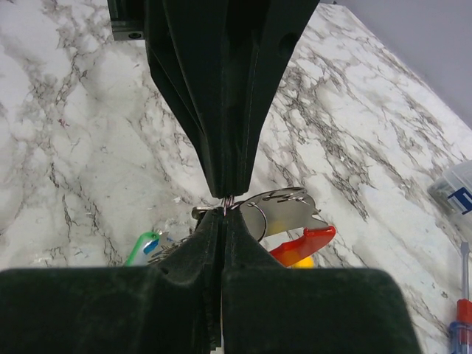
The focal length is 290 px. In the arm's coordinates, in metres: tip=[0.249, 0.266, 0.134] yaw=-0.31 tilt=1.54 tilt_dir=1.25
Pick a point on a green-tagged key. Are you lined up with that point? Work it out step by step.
Green-tagged key: at (144, 247)
Going straight down, the gripper lands at: (194, 289)
Gap right in the image ≈ -0.046 m
Gap up in the image ≈ 0.032 m
Image right, in the arm's axes = (cos(yaw), sin(yaw)) = (cos(-0.31), sin(-0.31)) = (0.952, -0.305)
Image up, in the arm's axes = (-sin(yaw), cos(yaw)) = (0.305, 0.952)
Move = gap right · image right + gap up · image up = -0.046 · (0.952, -0.305) + 0.032 · (0.305, 0.952) = (-0.034, 0.044) m
New position = tip + move = (0.249, 0.266) + (-0.034, 0.044) = (0.215, 0.310) m
Length of the move = √((-0.034)² + 0.044²) = 0.056 m
Lined up (within 0.02 m)? 0.056 ≥ 0.02, so no
